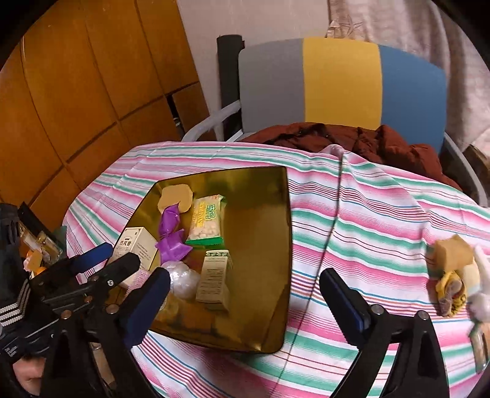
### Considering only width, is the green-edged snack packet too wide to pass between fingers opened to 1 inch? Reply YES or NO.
YES

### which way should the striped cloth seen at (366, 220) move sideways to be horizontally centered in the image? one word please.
left

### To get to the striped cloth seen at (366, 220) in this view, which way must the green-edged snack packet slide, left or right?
right

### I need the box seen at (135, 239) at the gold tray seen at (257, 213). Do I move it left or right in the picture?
right

